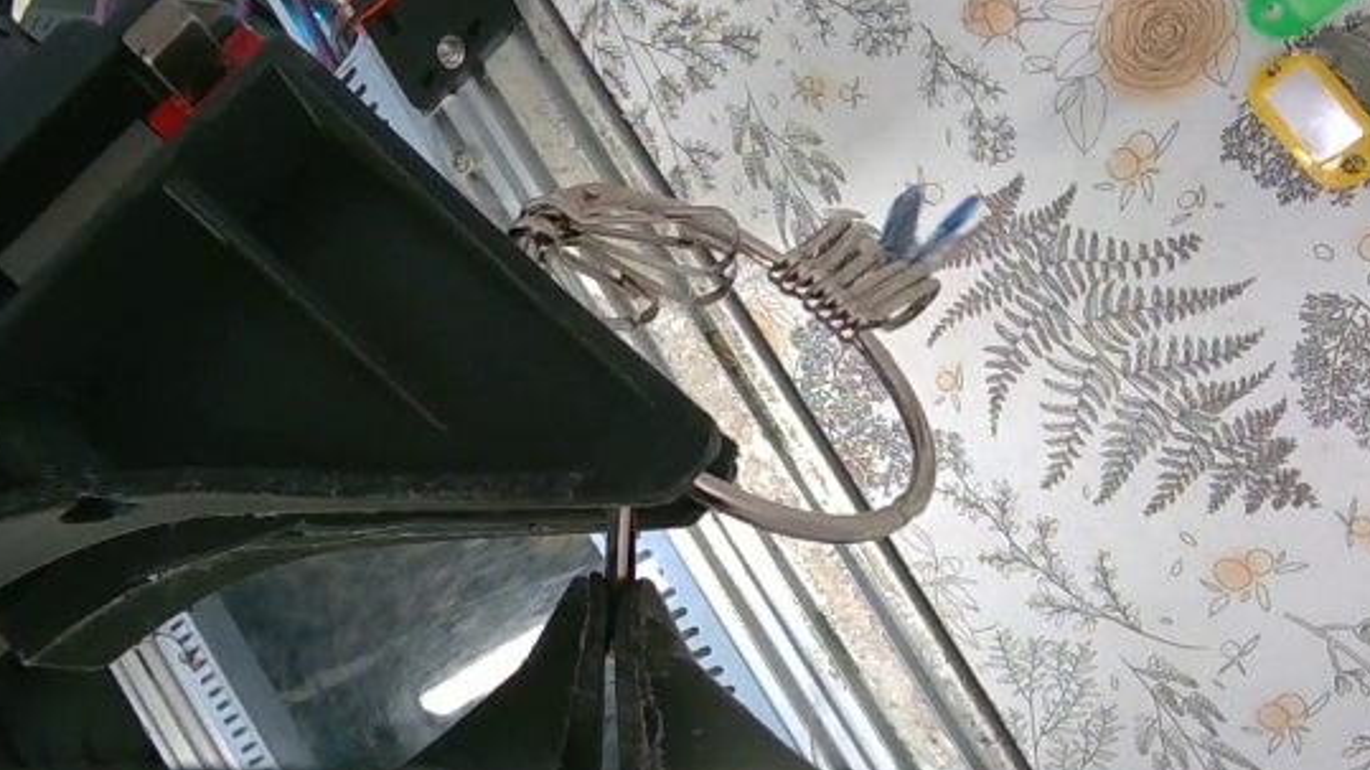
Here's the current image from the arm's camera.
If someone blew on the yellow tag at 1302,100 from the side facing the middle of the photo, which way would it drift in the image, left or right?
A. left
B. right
B
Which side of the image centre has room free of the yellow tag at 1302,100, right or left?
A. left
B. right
A
